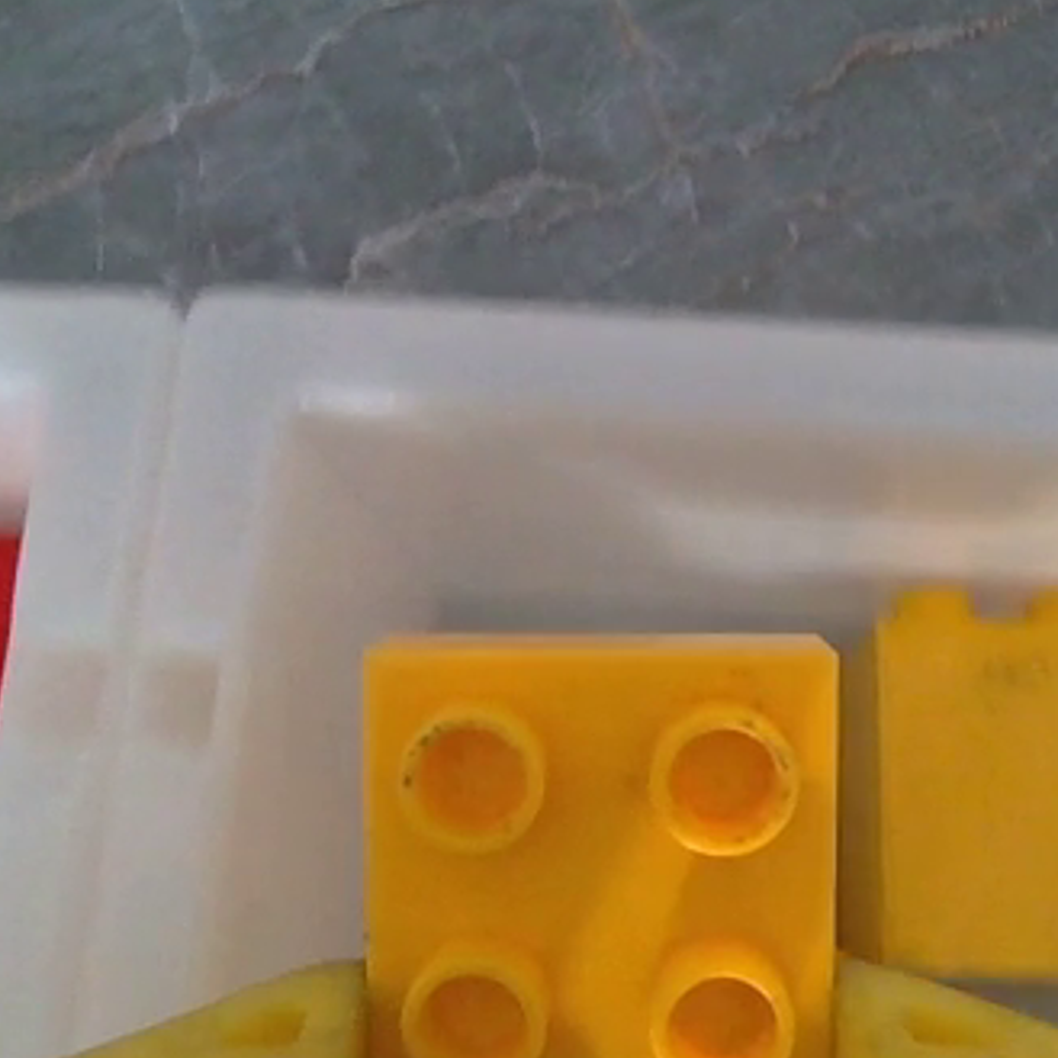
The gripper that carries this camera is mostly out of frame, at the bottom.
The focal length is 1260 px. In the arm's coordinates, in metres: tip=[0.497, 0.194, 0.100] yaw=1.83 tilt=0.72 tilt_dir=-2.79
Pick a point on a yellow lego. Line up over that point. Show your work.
Yellow lego: pixel (596, 905)
Spot straight below the gripper: (613, 1028)
Offset right in the image ≈ -0.001 m
Offset up in the image ≈ 0.009 m
Image right, in the arm's axes = (cos(yaw), sin(yaw)) = (cos(1.83), sin(1.83)) = (-0.256, 0.967)
Image up, in the arm's axes = (-sin(yaw), cos(yaw)) = (-0.967, -0.256)
Move = offset right * image right + offset up * image up = -0.001 * (-0.256, 0.967) + 0.009 * (-0.967, -0.256) = (-0.008, -0.003) m
New position = tip + move = (0.497, 0.194) + (-0.008, -0.003) = (0.489, 0.191) m
Length of the move = sqrt((-0.008)^2 + (-0.003)^2) = 0.009 m
Lined up before moving (within 0.02 m)? 0.009 < 0.02, so yes
